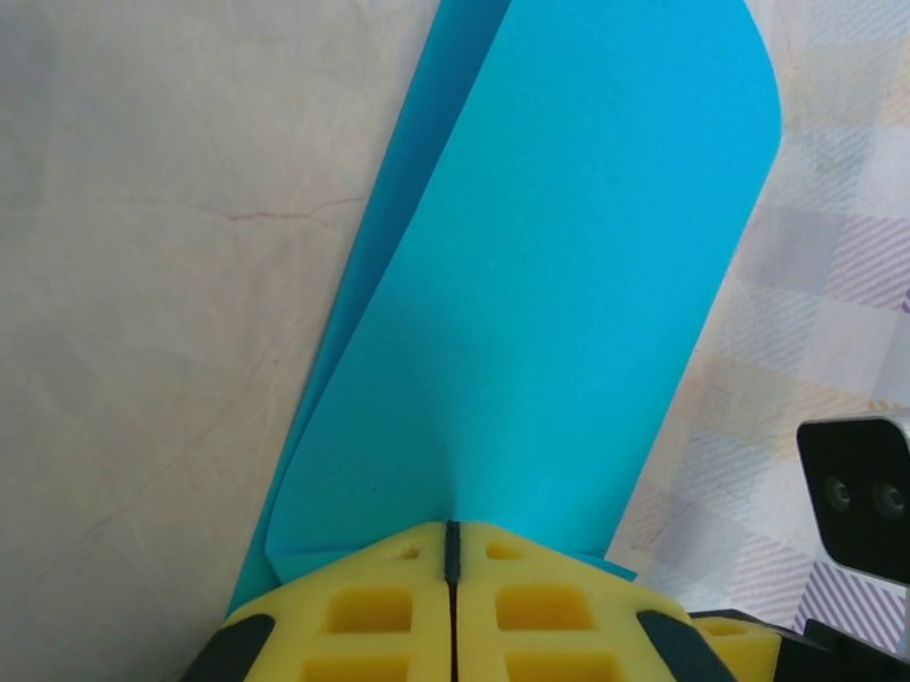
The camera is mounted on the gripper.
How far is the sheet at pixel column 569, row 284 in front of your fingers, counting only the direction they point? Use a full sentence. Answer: Ignoring sideways offset, the sheet at pixel column 569, row 284 is ahead of the fingertips along the tool axis by 0.022 metres.
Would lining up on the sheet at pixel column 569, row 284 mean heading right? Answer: yes
